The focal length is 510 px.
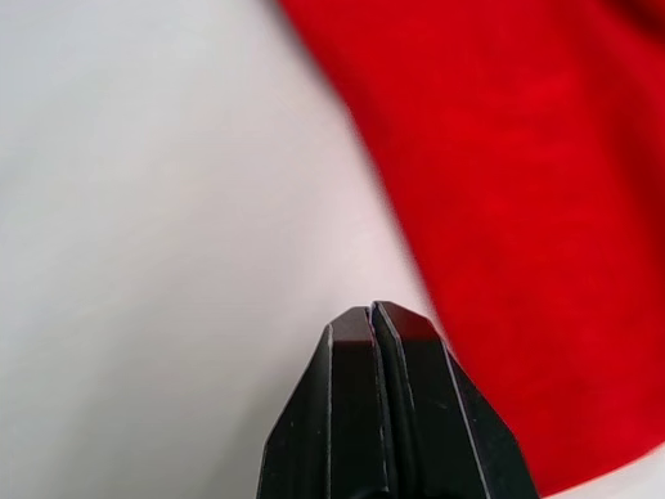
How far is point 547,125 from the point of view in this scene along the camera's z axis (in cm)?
16.7

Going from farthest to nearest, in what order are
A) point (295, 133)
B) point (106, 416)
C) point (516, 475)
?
point (295, 133)
point (106, 416)
point (516, 475)

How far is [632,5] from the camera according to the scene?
20.1 cm

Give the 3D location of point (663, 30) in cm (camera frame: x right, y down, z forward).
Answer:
(13.0, -8.6, 19.6)

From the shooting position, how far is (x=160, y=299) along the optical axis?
0.406ft

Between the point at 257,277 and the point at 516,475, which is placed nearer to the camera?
the point at 516,475

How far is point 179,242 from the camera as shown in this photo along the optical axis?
0.433 feet

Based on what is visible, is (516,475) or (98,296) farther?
(98,296)

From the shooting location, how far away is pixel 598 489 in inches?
4.15

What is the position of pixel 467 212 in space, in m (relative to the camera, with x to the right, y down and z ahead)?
(0.039, -0.011, 0.144)

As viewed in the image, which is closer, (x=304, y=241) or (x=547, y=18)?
(x=304, y=241)

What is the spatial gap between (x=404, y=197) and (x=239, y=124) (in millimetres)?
54

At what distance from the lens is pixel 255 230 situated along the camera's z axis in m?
0.135

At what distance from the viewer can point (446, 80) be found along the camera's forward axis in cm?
17.2

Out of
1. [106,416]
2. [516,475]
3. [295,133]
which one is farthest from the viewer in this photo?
[295,133]

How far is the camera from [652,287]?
13.6cm

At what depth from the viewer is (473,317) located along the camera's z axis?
12.5cm

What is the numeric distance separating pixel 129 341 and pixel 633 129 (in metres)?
0.166

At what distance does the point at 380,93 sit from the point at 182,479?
0.406ft

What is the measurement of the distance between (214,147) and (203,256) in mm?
36

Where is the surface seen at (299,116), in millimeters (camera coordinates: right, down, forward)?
(-10, -41, 156)

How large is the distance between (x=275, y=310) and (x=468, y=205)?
6.4cm
